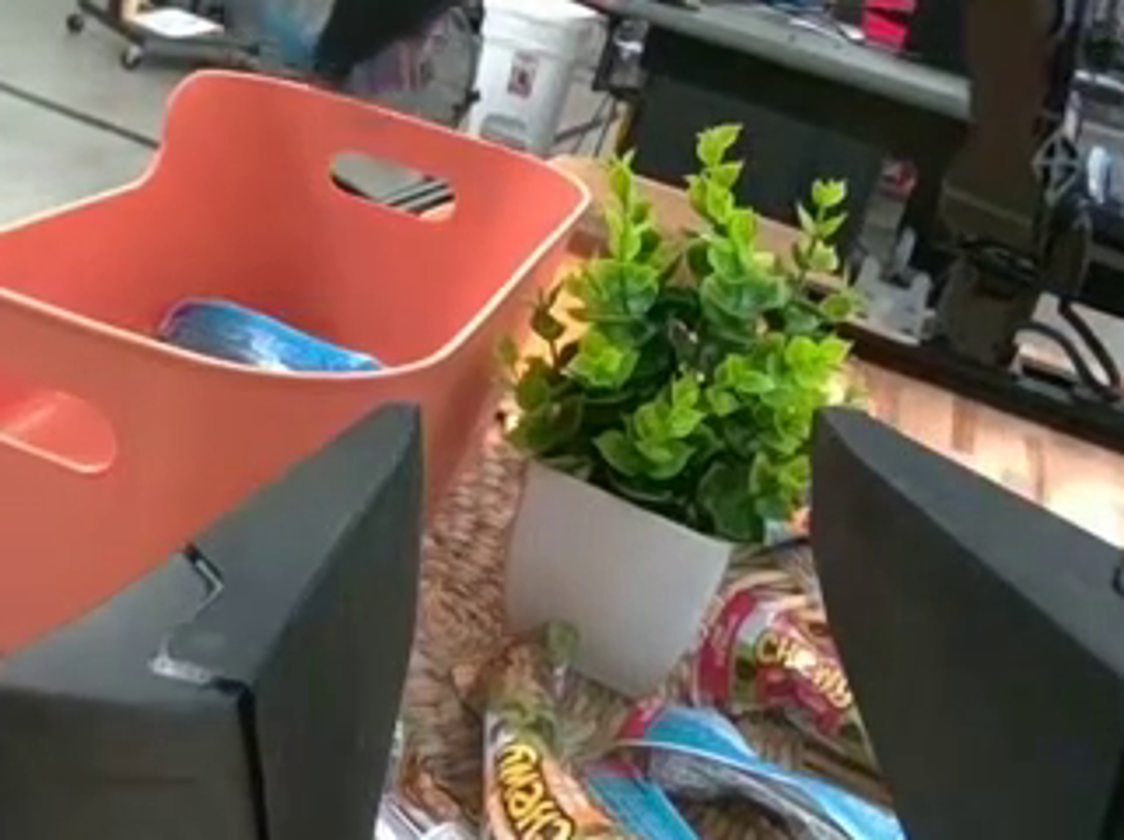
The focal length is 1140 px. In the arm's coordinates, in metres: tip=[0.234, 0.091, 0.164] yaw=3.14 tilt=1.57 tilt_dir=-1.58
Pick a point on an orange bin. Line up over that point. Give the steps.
Orange bin: at (40, 474)
Going straight down, the gripper lands: below the image
Error right in the image ≈ -0.105 m
Error up in the image ≈ 0.159 m
Image right, in the arm's axes = (cos(yaw), sin(yaw)) = (cos(3.14), sin(3.14)) = (-1.000, 0.002)
Image up, in the arm's axes = (-sin(yaw), cos(yaw)) = (-0.002, -1.000)
Move = error right × image right + error up × image up = -0.105 × (-1.000, 0.002) + 0.159 × (-0.002, -1.000) = (0.105, -0.159) m
Target = tip + move = (0.234, 0.091) + (0.105, -0.159) = (0.339, -0.068) m
Length of the move = √(0.105² + (-0.159)²) = 0.191 m
Already lined up (within 0.02 m)? 0.191 ≥ 0.02, so no
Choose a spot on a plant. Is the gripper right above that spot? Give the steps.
Plant: at (670, 400)
Going straight down, the gripper lands: below the image
Error right in the image ≈ 0.054 m
Error up in the image ≈ 0.187 m
Image right, in the arm's axes = (cos(yaw), sin(yaw)) = (cos(3.14), sin(3.14)) = (-1.000, 0.002)
Image up, in the arm's axes = (-sin(yaw), cos(yaw)) = (-0.002, -1.000)
Move = error right × image right + error up × image up = 0.054 × (-1.000, 0.002) + 0.187 × (-0.002, -1.000) = (-0.054, -0.187) m
Target = tip + move = (0.234, 0.091) + (-0.054, -0.187) = (0.180, -0.096) m
Length of the move = √((-0.054)² + (-0.187)²) = 0.195 m
Lined up (within 0.02 m)? 0.195 ≥ 0.02, so no
